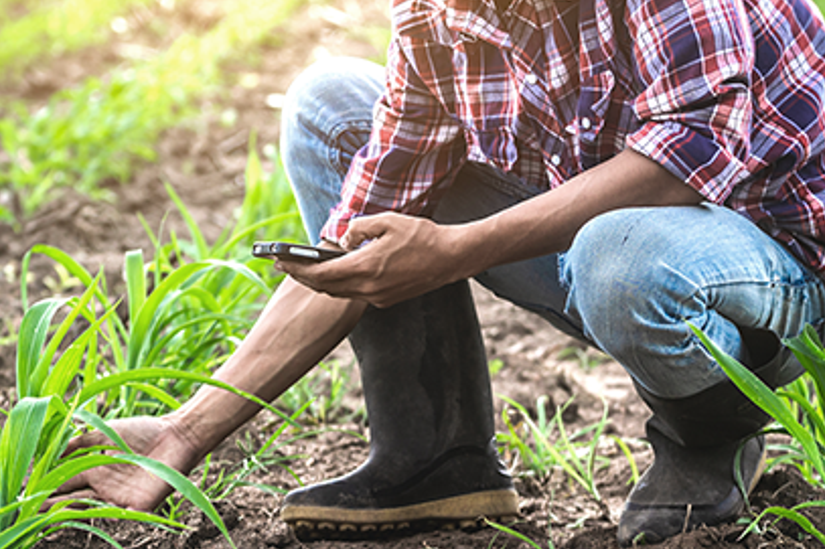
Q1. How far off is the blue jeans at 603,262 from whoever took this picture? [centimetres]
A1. approximately 186 cm

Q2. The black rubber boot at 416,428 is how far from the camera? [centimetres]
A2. approximately 211 cm

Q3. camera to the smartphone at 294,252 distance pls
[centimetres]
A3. approximately 184 cm

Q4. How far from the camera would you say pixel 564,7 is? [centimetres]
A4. approximately 192 cm

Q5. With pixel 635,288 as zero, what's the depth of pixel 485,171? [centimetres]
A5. approximately 29 cm

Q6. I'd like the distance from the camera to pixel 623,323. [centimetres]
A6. approximately 187 cm

